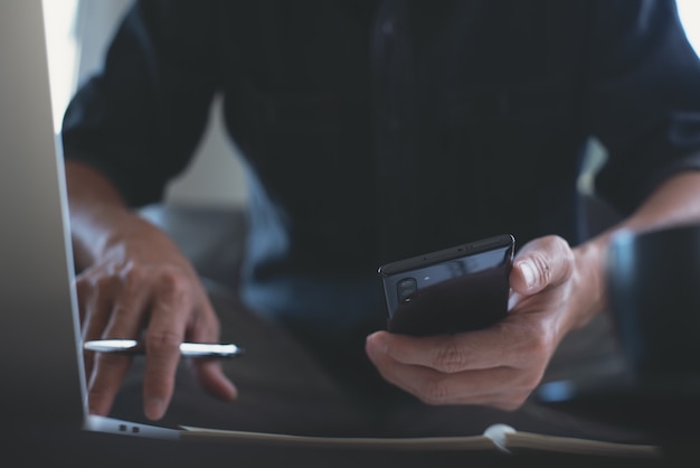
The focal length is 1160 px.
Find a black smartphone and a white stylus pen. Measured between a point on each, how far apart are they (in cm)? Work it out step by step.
Black smartphone: at (450, 288), depth ≈ 66.9 cm
White stylus pen: at (183, 348), depth ≈ 77.1 cm
Gap in the image plane ≈ 17.4 cm
Depth gap = 77.1 - 66.9 = 10.2 cm
Straight-line distance = sqrt(gap in the image plane^2 + depth gap^2) = sqrt(17.4^2 + 10.2^2) = 20.2 cm
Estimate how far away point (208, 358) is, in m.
0.796
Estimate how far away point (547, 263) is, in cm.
72.3
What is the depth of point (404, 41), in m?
1.037
